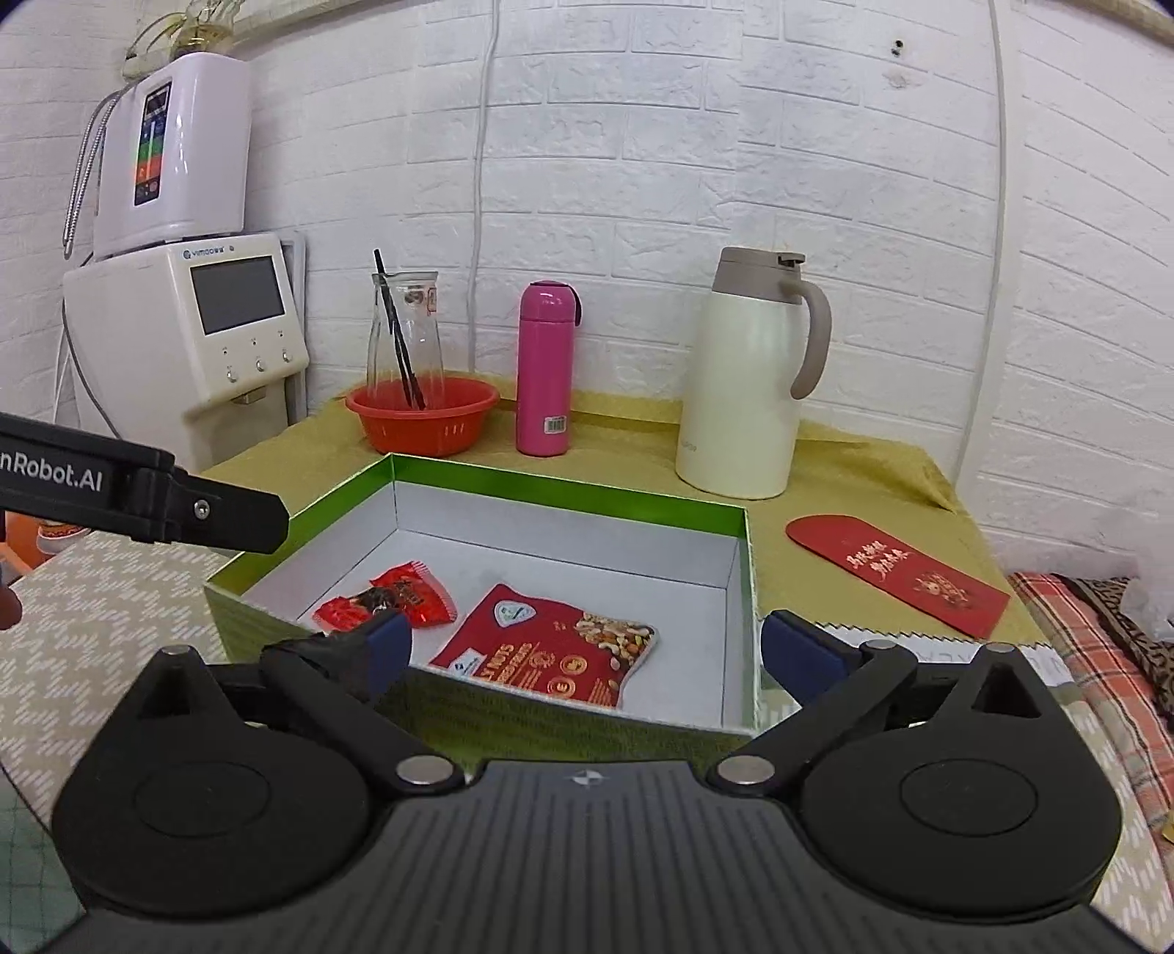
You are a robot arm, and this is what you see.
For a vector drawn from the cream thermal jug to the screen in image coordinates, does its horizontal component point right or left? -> left
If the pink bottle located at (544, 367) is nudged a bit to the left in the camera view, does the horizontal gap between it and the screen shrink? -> yes
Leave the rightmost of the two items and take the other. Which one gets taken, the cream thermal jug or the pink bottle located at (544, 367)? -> the pink bottle
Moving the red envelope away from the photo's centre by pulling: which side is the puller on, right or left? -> right
